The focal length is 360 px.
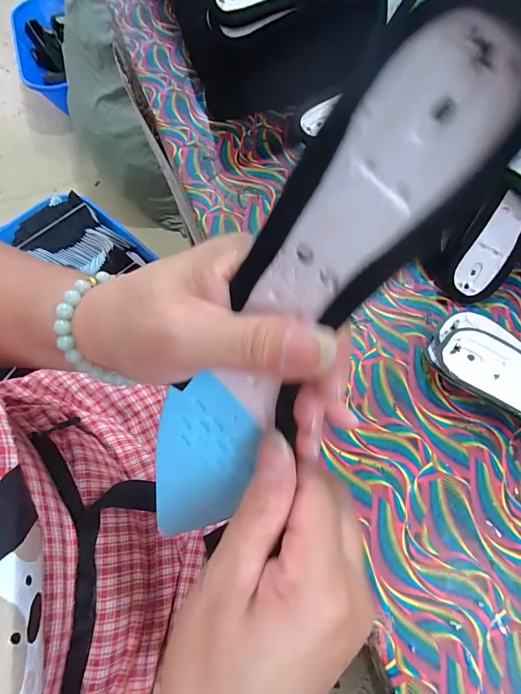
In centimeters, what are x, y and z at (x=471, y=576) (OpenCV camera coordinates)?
(14.5, 15.9, 23.9)

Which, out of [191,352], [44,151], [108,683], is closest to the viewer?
[191,352]

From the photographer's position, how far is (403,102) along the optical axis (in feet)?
0.34

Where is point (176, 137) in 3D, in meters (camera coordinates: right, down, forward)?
(-0.094, -0.236, 0.425)

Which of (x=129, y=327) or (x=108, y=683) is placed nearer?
(x=129, y=327)

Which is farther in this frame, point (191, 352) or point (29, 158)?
point (29, 158)

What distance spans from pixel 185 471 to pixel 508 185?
0.32 metres

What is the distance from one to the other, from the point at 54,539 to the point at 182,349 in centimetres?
19.0

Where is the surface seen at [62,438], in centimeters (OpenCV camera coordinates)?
(-16.8, 7.9, 30.8)

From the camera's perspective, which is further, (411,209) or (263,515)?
(263,515)

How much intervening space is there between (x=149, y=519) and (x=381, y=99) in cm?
34.3

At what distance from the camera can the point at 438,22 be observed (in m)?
0.09

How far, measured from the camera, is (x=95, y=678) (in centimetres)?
24.2

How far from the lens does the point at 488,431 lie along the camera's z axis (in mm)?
279

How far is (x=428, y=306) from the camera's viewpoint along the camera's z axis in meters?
0.33

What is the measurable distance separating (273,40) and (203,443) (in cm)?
39.1

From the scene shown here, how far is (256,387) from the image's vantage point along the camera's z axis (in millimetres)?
167

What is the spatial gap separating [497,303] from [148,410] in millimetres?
350

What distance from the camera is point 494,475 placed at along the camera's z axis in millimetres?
265

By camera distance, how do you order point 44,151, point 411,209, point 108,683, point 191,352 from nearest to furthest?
point 411,209
point 191,352
point 108,683
point 44,151

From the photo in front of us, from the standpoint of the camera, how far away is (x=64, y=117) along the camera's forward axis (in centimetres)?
164.1

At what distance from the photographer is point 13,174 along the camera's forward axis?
59.22 inches

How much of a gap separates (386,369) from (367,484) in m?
0.10
